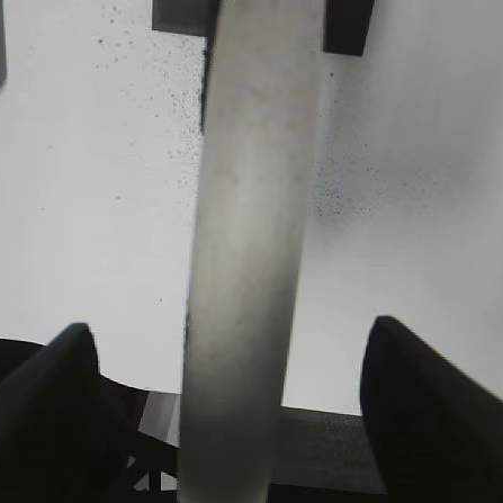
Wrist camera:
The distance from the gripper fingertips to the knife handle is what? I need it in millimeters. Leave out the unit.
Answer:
43
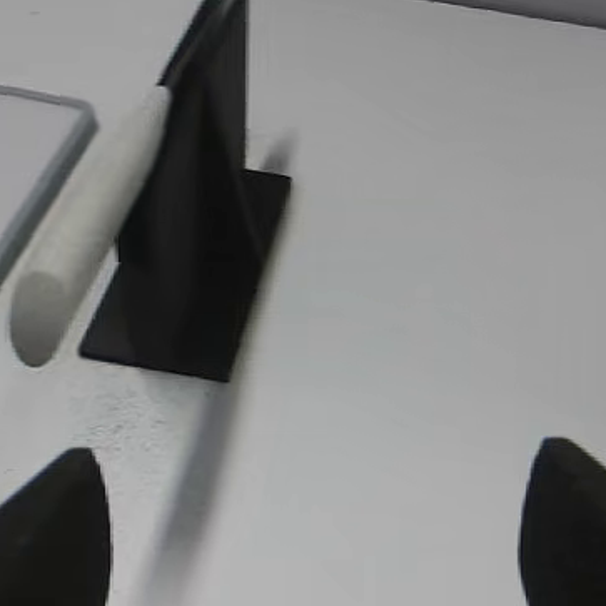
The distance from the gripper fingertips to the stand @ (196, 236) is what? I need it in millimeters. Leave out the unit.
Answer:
301
